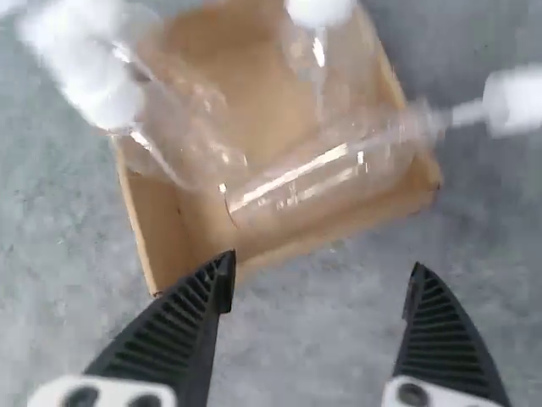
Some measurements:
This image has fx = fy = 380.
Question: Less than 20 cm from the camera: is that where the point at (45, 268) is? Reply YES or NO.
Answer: NO

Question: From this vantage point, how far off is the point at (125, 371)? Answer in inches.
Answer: around 3.3 in

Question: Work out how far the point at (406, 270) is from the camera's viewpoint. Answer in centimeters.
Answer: around 21.3 cm

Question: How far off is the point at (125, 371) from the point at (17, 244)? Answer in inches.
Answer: around 11.7 in

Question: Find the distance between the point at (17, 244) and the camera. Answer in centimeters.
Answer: around 31.8 cm

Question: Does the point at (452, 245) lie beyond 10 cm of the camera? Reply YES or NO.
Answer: YES

